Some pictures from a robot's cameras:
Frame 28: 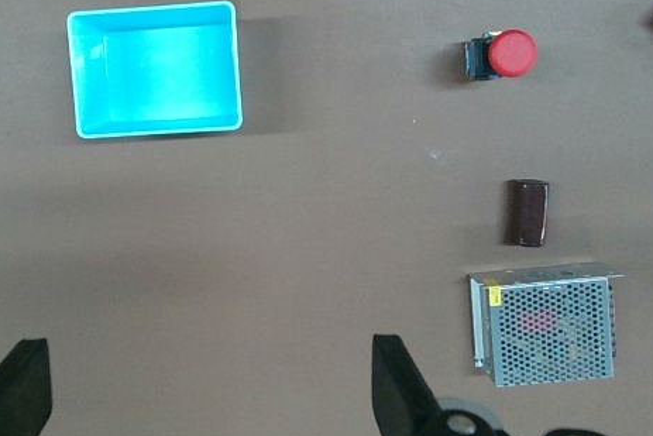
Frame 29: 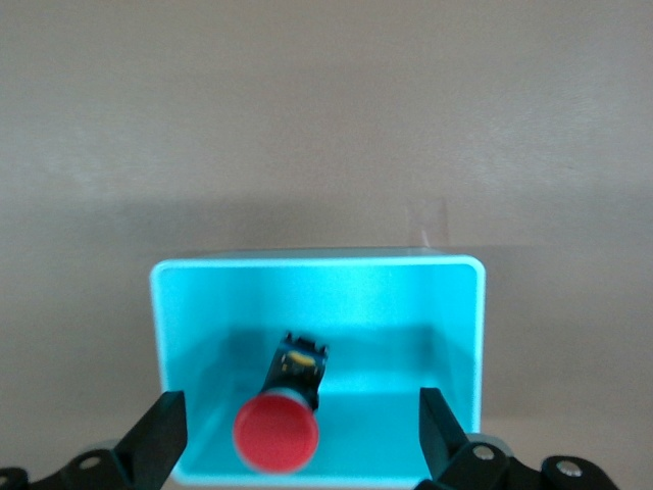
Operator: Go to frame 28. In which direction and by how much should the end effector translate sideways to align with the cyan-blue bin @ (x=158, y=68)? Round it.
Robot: For the cyan-blue bin @ (x=158, y=68): 3 inches left.
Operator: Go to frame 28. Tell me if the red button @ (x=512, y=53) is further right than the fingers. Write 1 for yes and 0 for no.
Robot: 1
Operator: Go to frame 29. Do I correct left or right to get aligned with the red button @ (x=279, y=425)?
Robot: Should be left.
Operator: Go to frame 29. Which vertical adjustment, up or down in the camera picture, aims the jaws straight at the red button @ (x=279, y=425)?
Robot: Down from the camera's view.
